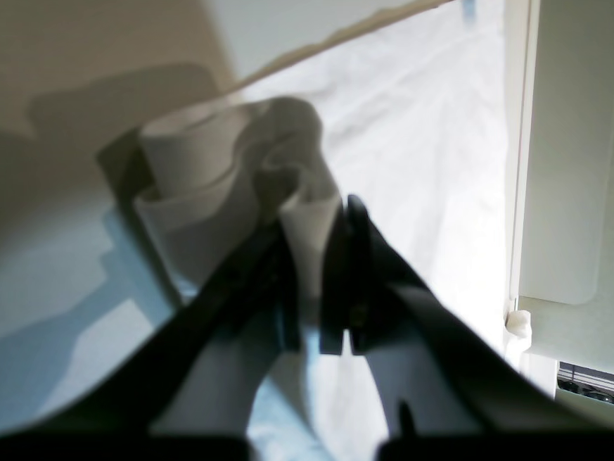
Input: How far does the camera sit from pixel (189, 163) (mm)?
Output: 114
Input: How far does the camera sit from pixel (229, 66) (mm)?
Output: 139
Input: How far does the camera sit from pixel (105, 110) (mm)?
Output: 109
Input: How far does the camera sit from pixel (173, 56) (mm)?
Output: 123
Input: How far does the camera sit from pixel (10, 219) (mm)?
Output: 94
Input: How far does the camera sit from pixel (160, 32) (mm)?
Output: 119
